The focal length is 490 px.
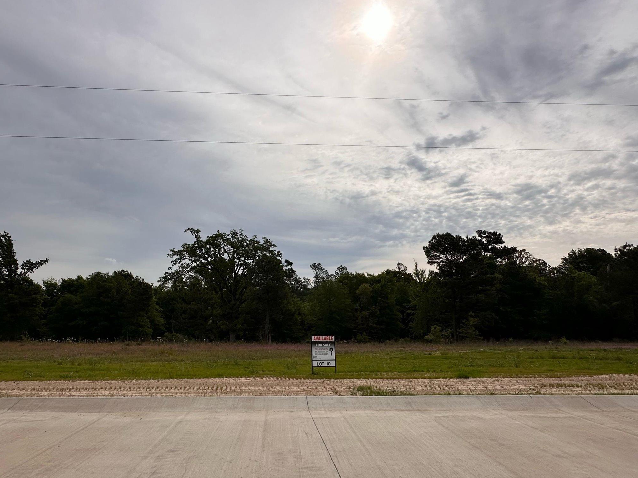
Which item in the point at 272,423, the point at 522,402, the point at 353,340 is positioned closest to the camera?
the point at 272,423

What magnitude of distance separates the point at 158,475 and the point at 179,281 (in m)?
47.6

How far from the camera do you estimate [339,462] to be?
6.57m

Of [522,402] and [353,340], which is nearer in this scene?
[522,402]

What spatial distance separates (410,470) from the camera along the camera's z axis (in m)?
6.31

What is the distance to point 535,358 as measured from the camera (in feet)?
73.8

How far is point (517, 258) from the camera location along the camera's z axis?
237ft

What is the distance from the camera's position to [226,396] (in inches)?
423

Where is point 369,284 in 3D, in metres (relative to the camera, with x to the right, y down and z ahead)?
(7.28, 7.07, 74.23)

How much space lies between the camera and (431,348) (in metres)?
30.5

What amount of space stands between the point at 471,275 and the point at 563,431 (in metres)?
44.2

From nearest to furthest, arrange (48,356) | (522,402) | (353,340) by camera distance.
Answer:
(522,402) → (48,356) → (353,340)

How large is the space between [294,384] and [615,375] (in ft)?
33.5

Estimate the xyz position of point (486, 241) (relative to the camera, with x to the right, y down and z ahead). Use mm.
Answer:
(17334, 470, 53228)

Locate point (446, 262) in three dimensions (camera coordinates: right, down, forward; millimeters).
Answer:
(13012, 2599, 52123)

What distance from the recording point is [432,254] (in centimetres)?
5250

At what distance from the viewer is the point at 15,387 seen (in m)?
12.2

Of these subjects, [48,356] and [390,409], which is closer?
[390,409]

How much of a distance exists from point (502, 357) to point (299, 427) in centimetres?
1661

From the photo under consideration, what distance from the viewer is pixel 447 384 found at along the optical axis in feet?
44.4

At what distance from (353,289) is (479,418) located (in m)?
65.3

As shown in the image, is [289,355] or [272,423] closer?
[272,423]

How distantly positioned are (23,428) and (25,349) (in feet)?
77.0
